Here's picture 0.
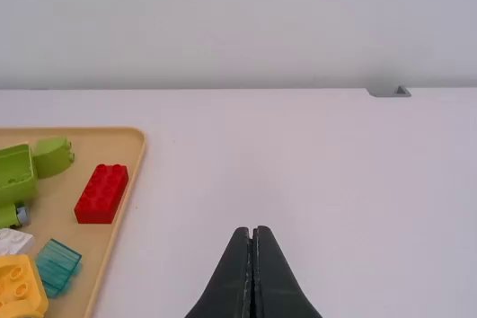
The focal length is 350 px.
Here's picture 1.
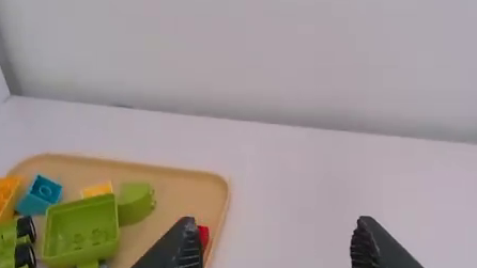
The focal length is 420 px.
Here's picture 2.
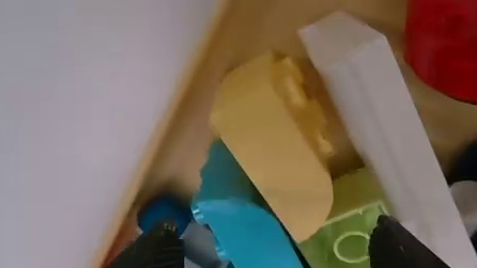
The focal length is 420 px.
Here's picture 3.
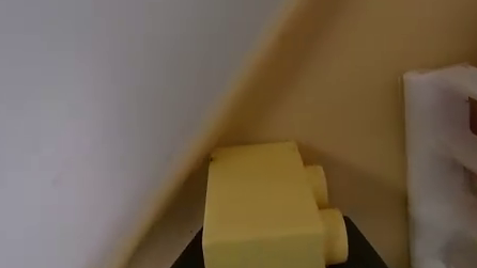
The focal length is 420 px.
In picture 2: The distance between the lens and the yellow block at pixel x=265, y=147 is 11 centimetres.
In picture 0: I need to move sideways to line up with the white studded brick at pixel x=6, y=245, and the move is 21 centimetres to the left.
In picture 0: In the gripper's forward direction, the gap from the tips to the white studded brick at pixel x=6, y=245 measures 15 centimetres.
